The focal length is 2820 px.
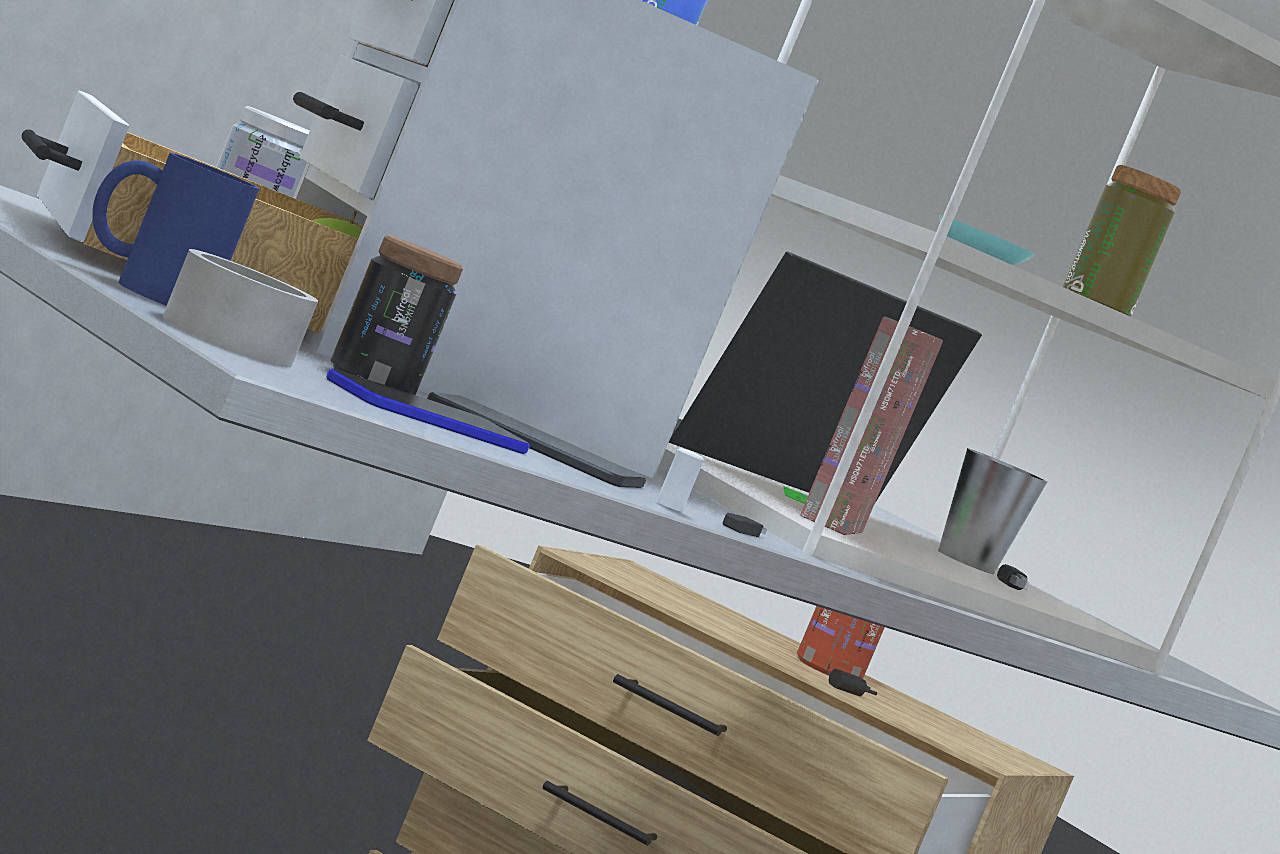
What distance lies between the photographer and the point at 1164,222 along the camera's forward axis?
2337 mm

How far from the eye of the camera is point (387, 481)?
724.5cm

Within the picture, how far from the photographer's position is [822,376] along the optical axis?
8.171 feet

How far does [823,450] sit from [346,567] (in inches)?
173.05

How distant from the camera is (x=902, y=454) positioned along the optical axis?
2.639 metres

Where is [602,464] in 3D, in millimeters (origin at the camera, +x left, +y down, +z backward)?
(27, 27, -2029)

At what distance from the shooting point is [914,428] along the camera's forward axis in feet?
8.625

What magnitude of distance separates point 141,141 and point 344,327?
0.368 metres

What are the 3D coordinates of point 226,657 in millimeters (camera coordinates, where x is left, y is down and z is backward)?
(782, 436, -5325)

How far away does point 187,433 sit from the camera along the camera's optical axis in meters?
6.455

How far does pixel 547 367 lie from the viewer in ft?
6.992

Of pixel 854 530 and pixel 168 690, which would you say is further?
pixel 168 690

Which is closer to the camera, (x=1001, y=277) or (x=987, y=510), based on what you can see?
(x=1001, y=277)

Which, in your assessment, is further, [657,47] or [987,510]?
[987,510]

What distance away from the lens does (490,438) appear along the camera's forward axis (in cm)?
193.7

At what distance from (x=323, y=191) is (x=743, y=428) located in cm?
42.3

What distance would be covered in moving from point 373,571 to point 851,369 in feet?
14.878
